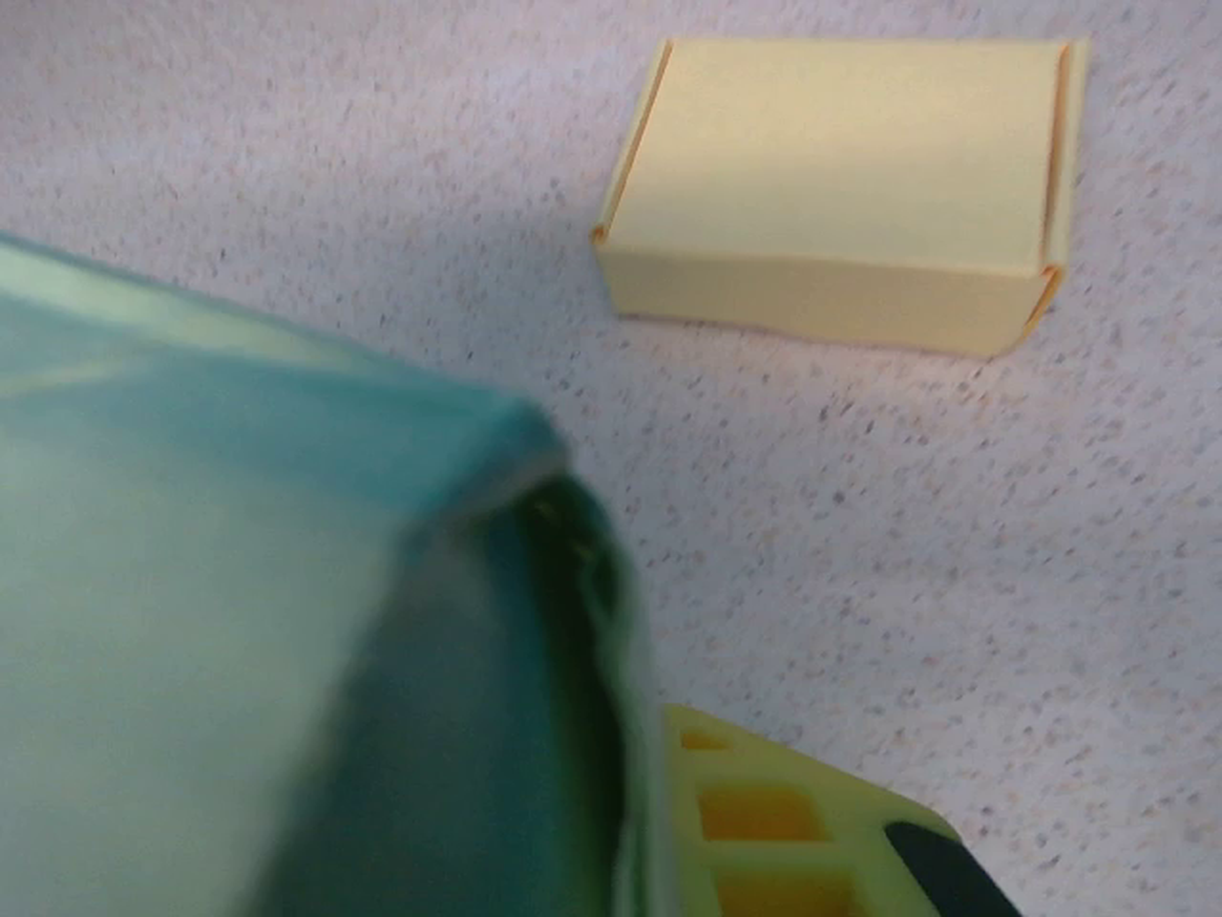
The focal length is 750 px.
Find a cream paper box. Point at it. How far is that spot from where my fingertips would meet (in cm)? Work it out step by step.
Where the fingertips would meet: pixel (624, 744), depth ≈ 9.3 cm
Cream paper box: pixel (860, 191), depth ≈ 24.8 cm
Ahead = object depth − fingertip depth = 24.8 − 9.3 = 15.5 cm
Right of the fingertips ≈ 8.1 cm
Down from the fingertips ≈ -12.6 cm
Total distance = √(ahead² + right² + down²) = √(15.5² + 8.1² + (-12.6)²) = 21.6 cm
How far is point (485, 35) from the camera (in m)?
0.390
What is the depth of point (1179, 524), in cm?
22.4
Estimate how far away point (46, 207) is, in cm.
41.3
